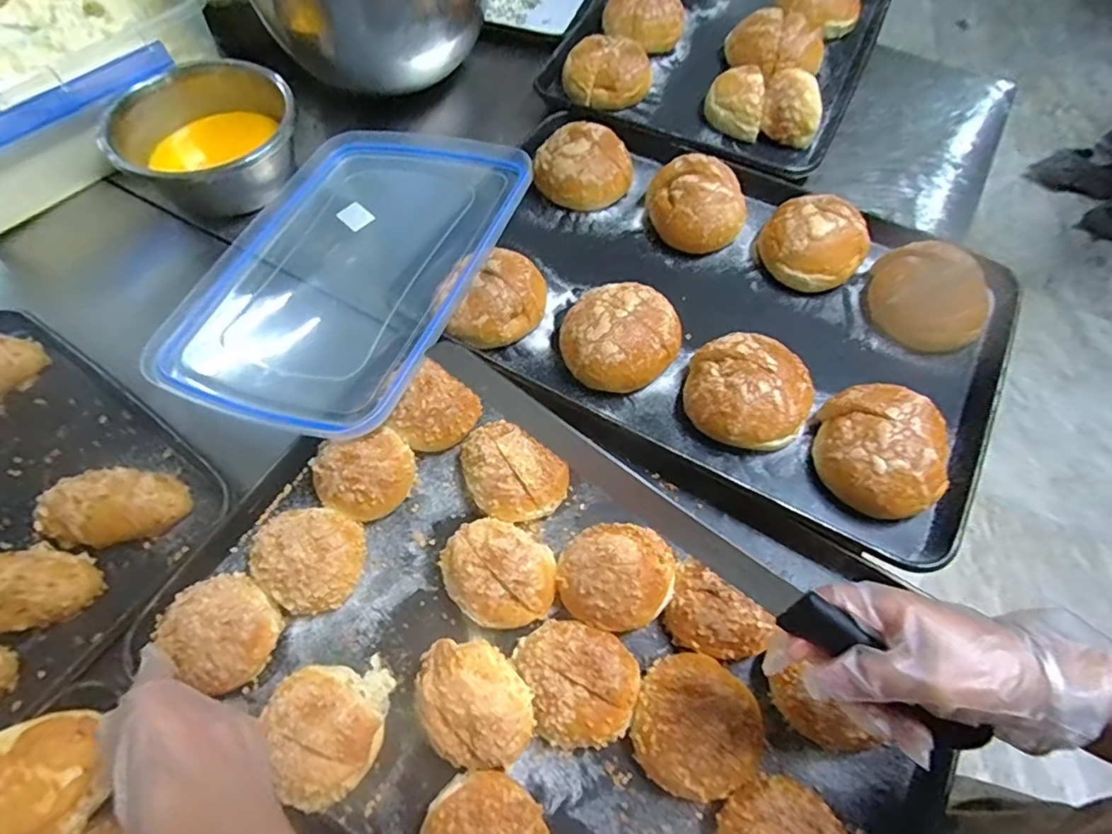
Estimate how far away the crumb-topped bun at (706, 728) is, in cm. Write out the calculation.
Edge pixels: (697, 653), (697, 802)
Physical size ≈ 11.3 cm
Size in pixels = 802 - 653 = 149 px
Focal length ≈ 560 px
Depth = focal length × physical size / size in pixels = 560 × 11.3 / 149 = 42.5 cm
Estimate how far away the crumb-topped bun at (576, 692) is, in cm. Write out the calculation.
Edge pixels: (572, 620), (572, 750)
Physical size ≈ 10.2 cm
Size in pixels = 750 - 620 = 130 px
Depth = focal length × physical size / size in pixels = 560 × 10.2 / 130 = 43.9 cm
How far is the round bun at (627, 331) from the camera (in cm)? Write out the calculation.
Edge pixels: (558, 338), (682, 338)
Physical size ≈ 12.7 cm
Size in pixels = 682 - 558 = 124 px
Depth = focal length × physical size / size in pixels = 560 × 12.7 / 124 = 57.4 cm
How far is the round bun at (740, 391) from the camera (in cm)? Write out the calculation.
Edge pixels: (682, 391), (814, 391)
Physical size ≈ 12.5 cm
Size in pixels = 814 - 682 = 132 px
Depth = focal length × physical size / size in pixels = 560 × 12.5 / 132 = 53.0 cm
